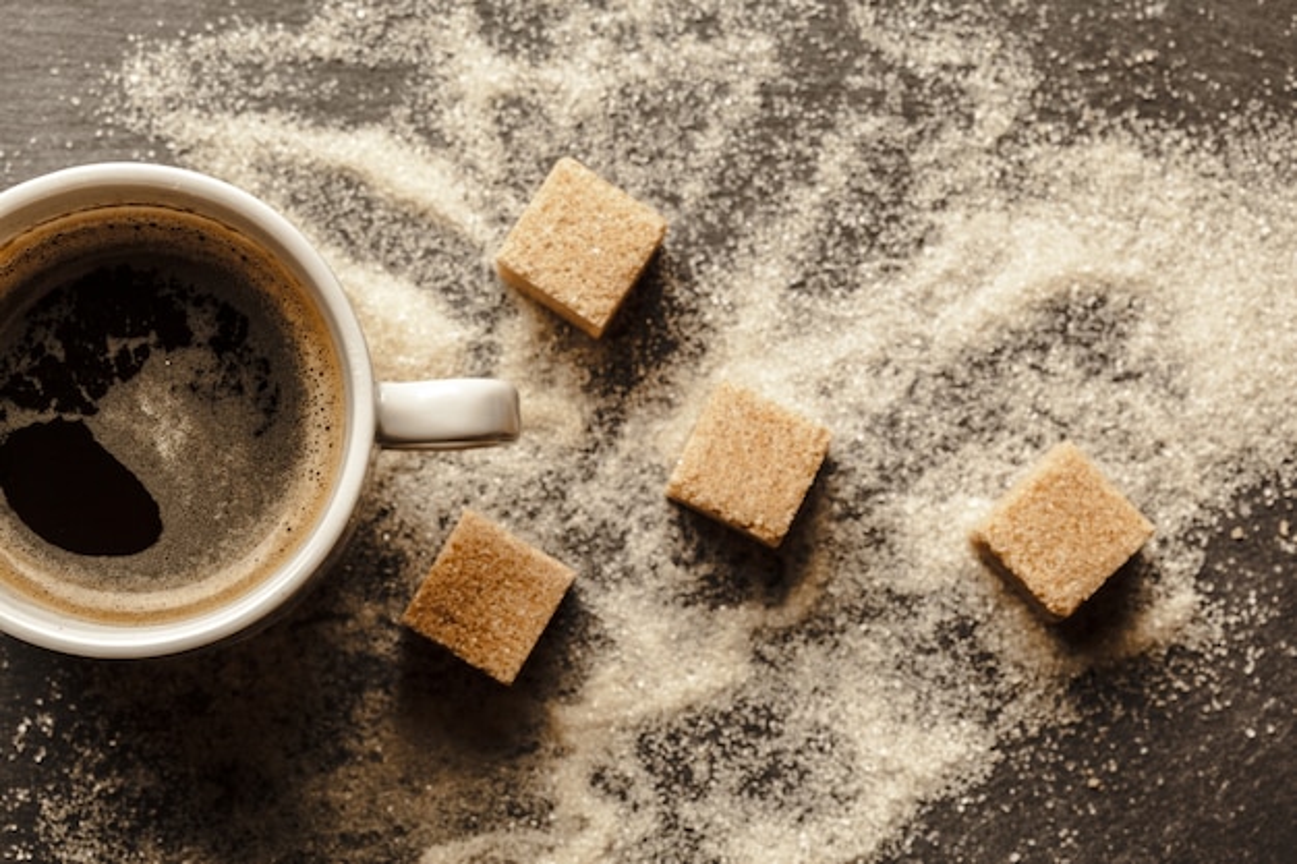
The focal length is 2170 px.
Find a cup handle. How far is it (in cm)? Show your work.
Location: (448, 413)
Edge pixels: (380, 417), (519, 411)
Size in pixels = √((519 − 380)² + (417 − 411)²) = 139 px
Physical size ≈ 2.0 cm
Depth = focal length × physical size ÷ size in pixels = 2170 × 2.0 ÷ 139 = 31.2 cm
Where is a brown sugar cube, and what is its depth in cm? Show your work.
Location: (581, 247)
Edge pixels: (545, 305), (616, 187)
Size in pixels = √((616 − 545)² + (305 − 187)²) = 138 px
Physical size ≈ 2.2 cm
Depth = focal length × physical size ÷ size in pixels = 2170 × 2.2 ÷ 138 = 34.6 cm
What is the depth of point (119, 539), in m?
0.33
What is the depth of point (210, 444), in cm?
32.3
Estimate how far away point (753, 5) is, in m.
0.36
